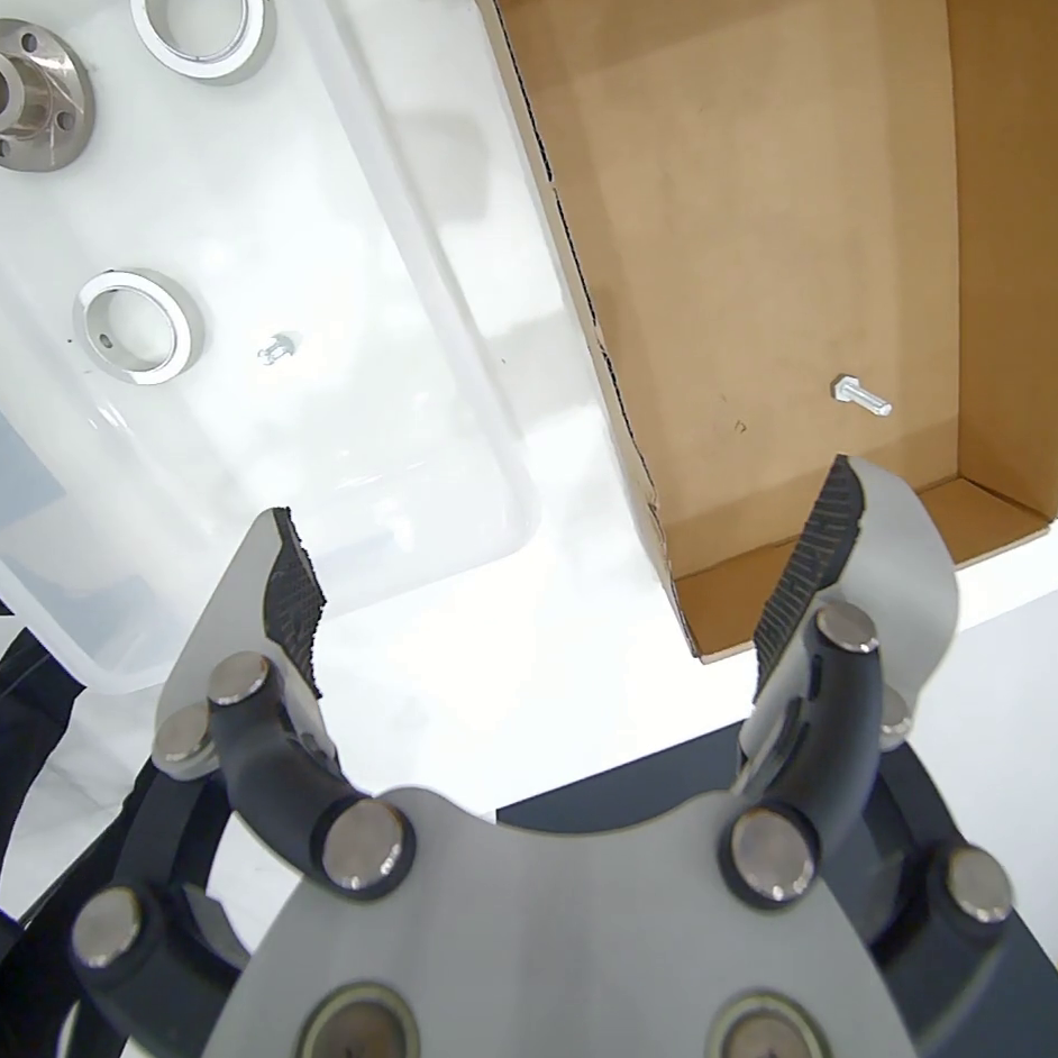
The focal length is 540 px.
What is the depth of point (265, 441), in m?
0.273
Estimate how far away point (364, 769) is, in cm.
38.7
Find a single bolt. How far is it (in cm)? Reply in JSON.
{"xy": [862, 397], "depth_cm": 29.7}
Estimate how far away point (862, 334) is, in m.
0.288
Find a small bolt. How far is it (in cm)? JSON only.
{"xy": [277, 348], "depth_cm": 25.3}
